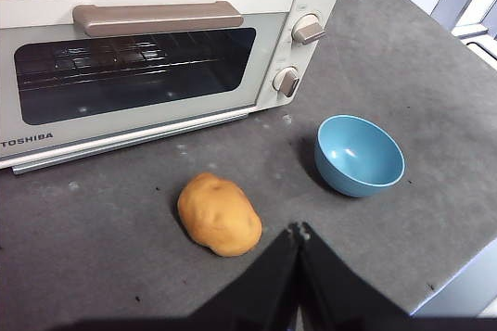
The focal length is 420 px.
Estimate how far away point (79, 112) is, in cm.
39.3
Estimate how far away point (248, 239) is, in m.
0.409
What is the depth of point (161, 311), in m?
0.372
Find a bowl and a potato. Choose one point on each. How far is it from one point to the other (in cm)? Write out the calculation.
Bowl: at (358, 156), depth ≈ 58.1 cm
Potato: at (219, 215), depth ≈ 39.6 cm
Offset in the image plane ≈ 16.7 cm
Depth offset = 58.1 − 39.6 = 18.5 cm
Straight-line distance = √(offset in the image plane² + depth offset²) = √(16.7² + 18.5²) = 24.9 cm
